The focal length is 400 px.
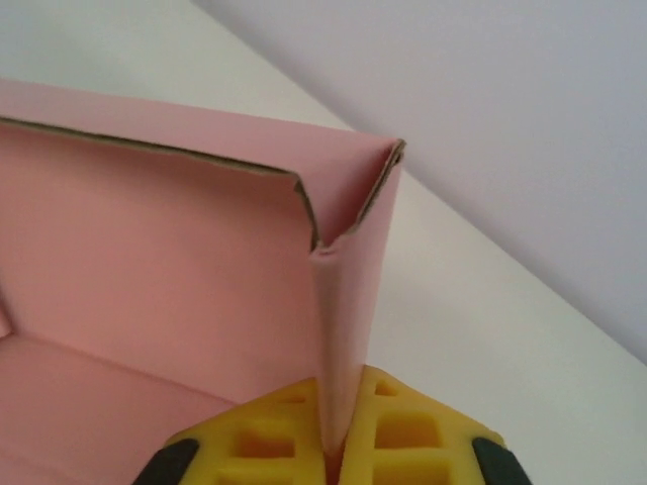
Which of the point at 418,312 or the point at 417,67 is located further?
the point at 417,67

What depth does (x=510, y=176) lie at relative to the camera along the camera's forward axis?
19.41 inches

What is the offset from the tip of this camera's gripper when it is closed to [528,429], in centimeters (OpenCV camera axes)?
(19.7, 14.8, 28.8)

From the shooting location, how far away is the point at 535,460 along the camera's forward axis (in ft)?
1.199

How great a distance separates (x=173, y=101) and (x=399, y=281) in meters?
0.298

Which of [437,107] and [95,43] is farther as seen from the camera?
[437,107]

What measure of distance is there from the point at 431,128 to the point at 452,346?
27.3 centimetres

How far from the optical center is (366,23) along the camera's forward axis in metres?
0.461

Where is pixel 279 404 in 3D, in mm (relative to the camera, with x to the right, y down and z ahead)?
(-9, 31, 75)

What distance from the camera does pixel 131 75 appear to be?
15.66 inches

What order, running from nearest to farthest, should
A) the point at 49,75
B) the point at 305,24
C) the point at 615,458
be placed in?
the point at 49,75 < the point at 615,458 < the point at 305,24

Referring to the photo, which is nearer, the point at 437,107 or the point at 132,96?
the point at 132,96

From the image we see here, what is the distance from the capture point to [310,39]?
50.7 centimetres

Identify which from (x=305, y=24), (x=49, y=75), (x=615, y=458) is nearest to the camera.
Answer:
(x=49, y=75)

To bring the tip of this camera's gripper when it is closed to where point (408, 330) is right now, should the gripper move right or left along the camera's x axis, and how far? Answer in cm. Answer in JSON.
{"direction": "right", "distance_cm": 8.0}

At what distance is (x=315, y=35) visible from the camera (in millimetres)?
501

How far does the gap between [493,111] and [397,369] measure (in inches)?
12.30

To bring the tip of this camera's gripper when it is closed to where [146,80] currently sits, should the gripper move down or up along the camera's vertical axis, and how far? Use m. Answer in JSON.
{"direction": "up", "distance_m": 0.202}

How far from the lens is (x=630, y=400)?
0.472 metres

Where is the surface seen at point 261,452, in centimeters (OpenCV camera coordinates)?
(-1.2, 3.8, 7.1)

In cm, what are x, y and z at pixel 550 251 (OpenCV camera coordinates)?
(30.4, 1.2, 52.9)

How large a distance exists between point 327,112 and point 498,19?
215 mm

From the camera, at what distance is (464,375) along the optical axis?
1.255ft

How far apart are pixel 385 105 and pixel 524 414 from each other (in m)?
0.391

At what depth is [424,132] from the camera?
20.19 inches

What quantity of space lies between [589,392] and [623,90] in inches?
12.93

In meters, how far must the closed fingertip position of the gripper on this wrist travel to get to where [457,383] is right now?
0.322
